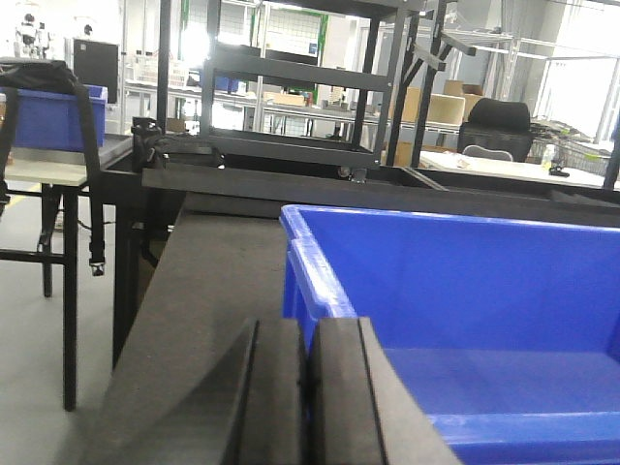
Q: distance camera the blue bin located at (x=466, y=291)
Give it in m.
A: 0.568 m
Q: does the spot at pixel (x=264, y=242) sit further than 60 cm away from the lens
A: yes
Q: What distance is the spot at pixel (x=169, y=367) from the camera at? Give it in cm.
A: 50.3 cm
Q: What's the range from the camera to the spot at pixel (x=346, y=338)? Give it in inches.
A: 4.0 in
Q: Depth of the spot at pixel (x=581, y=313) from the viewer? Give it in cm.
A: 59.9 cm
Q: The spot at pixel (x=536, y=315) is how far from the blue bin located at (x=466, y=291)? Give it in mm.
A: 101 mm
